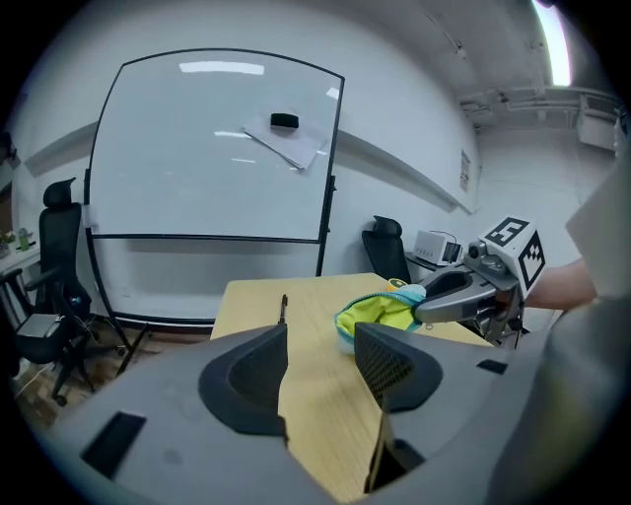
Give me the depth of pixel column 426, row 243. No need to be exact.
1107 mm
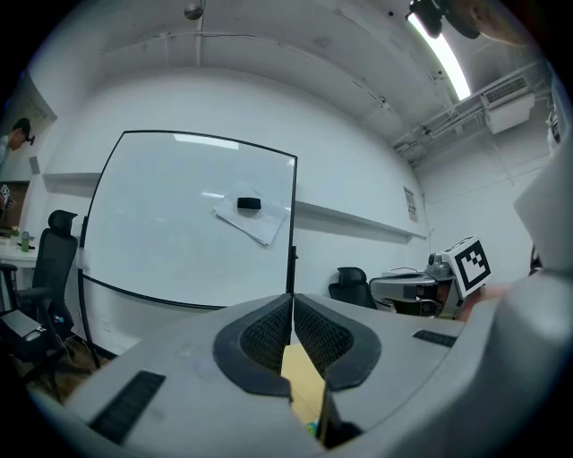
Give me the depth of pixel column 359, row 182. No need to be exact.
1217 mm
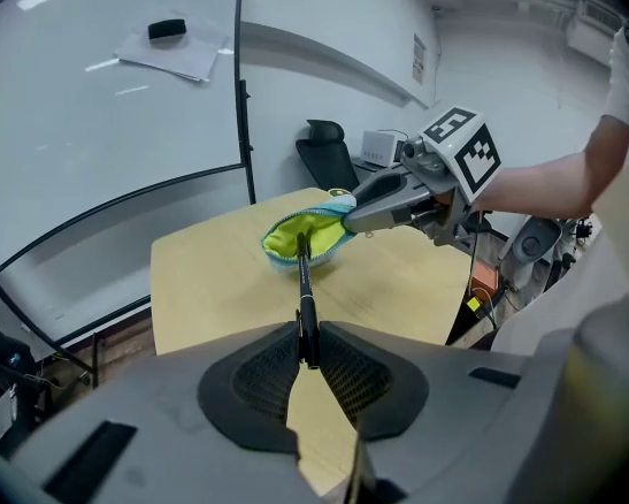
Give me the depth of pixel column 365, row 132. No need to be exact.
1138 mm
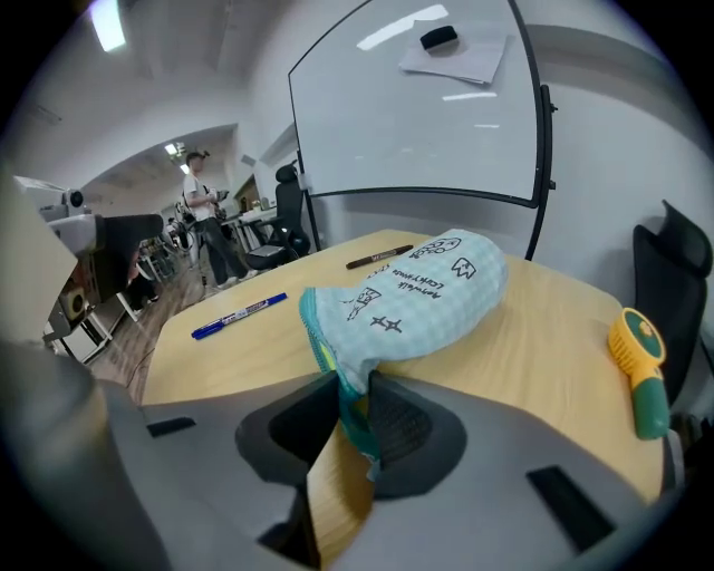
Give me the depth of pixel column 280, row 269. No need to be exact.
330 mm
